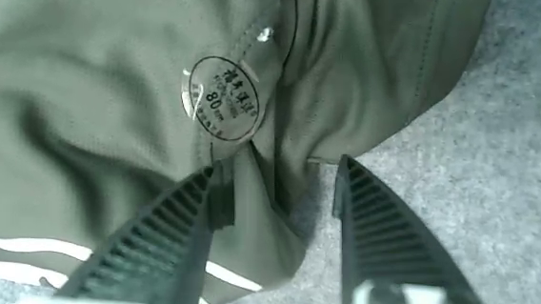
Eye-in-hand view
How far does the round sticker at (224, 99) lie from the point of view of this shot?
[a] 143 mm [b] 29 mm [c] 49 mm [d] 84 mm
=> a
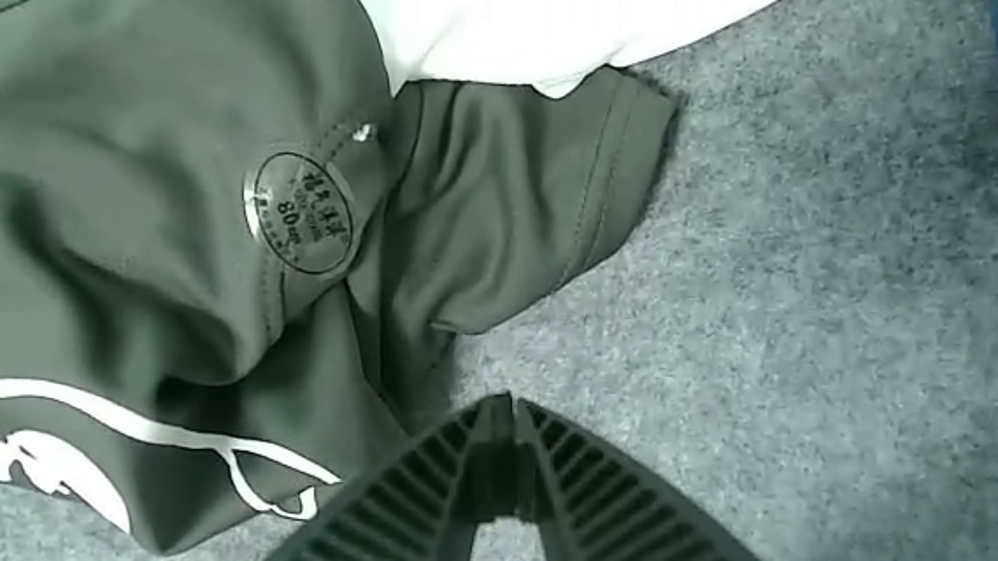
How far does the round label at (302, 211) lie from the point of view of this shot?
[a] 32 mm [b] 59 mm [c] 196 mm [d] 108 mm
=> c
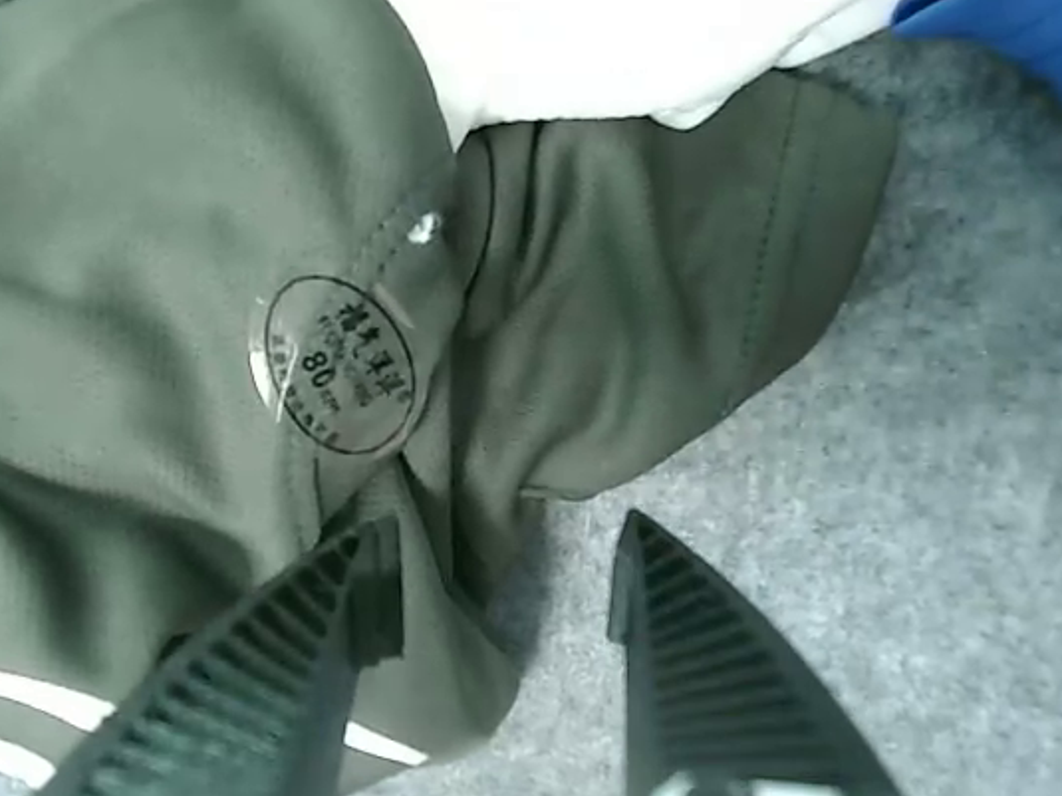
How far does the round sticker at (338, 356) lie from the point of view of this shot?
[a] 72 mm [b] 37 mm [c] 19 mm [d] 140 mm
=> d
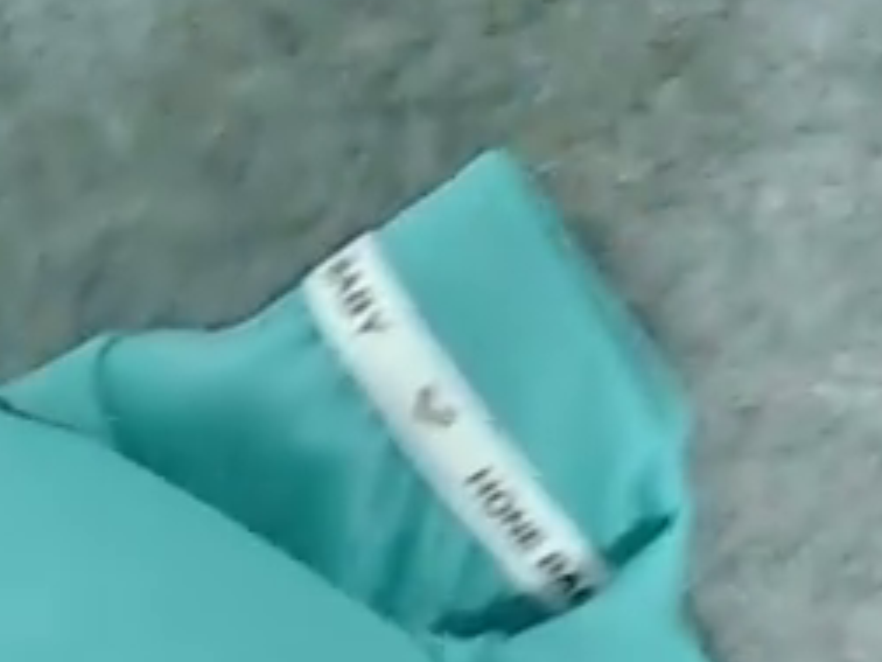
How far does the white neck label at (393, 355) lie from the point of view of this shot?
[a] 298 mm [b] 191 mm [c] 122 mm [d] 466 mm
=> b
